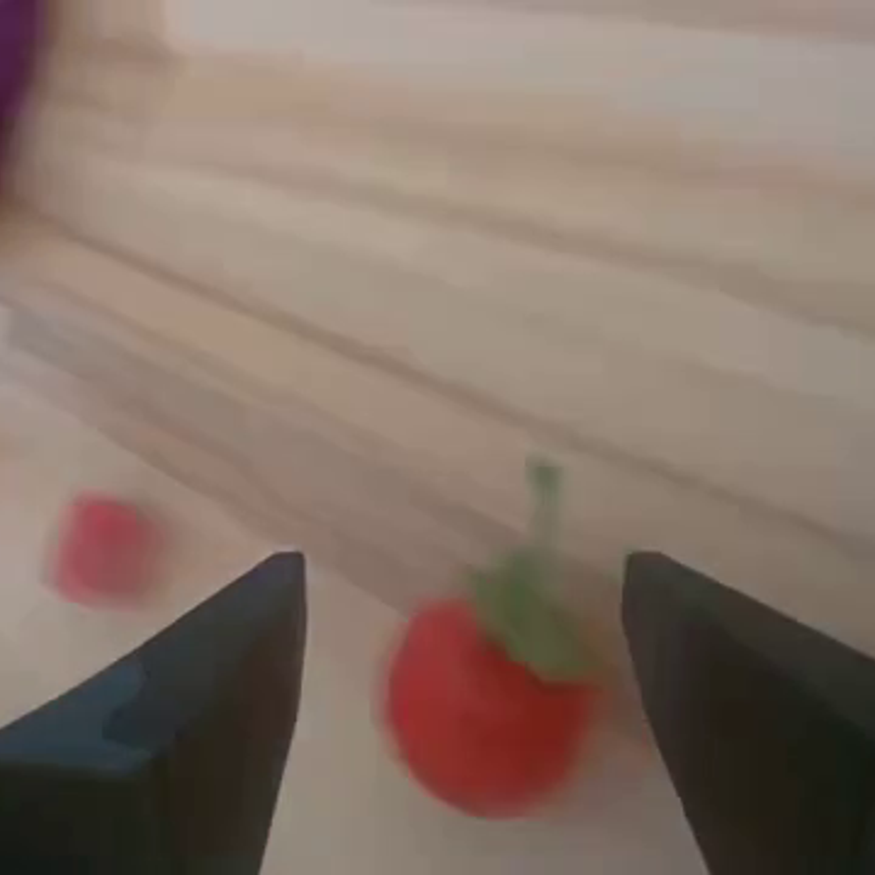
Give me the side offset to the red toy fruit at column 492, row 693, measured from the fingertips. I need it in inches. 0.2 right
The red toy fruit at column 492, row 693 — how far ahead of the fingertips along the approach axis in inches? 0.6
In this camera frame, is the red toy fruit at column 492, row 693 above or below where the gripper is pointing, i.e. should it move up or down? down
